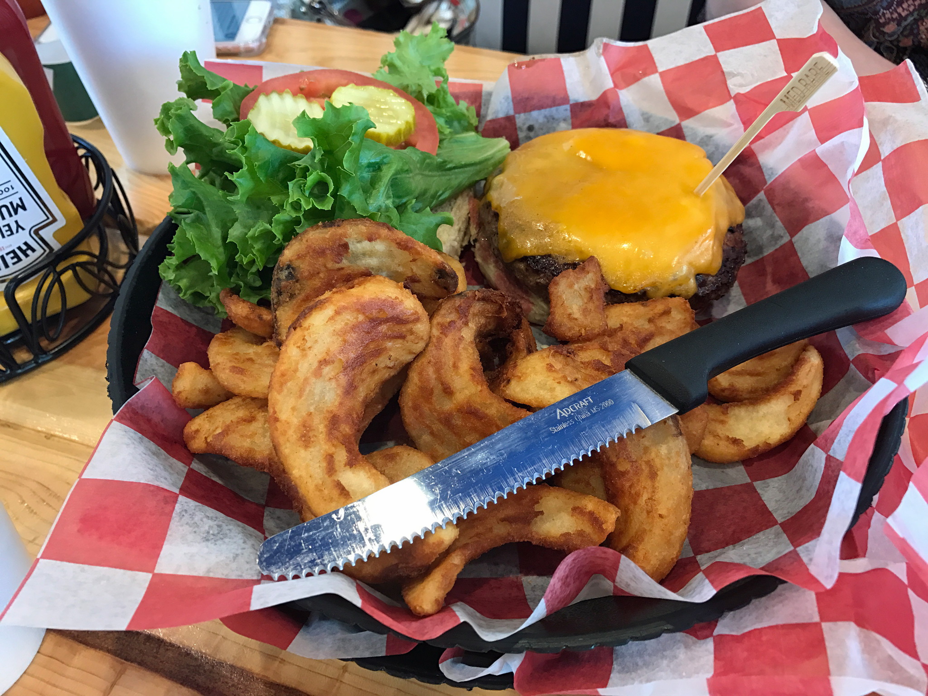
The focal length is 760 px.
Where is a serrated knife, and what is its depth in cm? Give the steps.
Location: (583, 419)
Opposite edges: (267, 572), (898, 271)
Size in pixels = √((898 - 267)² + (572 - 271)²) = 699 px
Physical size ≈ 21.5 cm
Depth = focal length · physical size / size in pixels = 760 · 21.5 / 699 = 23.4 cm
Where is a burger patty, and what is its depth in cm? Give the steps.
Location: (558, 264)
Opposite edges: (475, 242), (735, 276)
Size in pixels = √((735 - 475)² + (276 - 242)²) = 262 px
Physical size ≈ 11.5 cm
Depth = focal length · physical size / size in pixels = 760 · 11.5 / 262 = 33.4 cm
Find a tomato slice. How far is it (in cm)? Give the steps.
Location: (341, 78)
Opposite edges: (265, 80), (434, 123)
Size in pixels = √((434 - 265)² + (123 - 80)²) = 174 px
Physical size ≈ 7.8 cm
Depth = focal length · physical size / size in pixels = 760 · 7.8 / 174 = 34.1 cm
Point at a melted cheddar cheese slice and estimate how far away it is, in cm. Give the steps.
Location: (615, 206)
Opposite edges: (491, 182), (741, 221)
Size in pixels = √((741 - 491)² + (221 - 182)²) = 253 px
Physical size ≈ 10.9 cm
Depth = focal length · physical size / size in pixels = 760 · 10.9 / 253 = 32.7 cm
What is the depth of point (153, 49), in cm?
37.2
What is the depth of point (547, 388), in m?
0.247
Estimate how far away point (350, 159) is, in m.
0.288
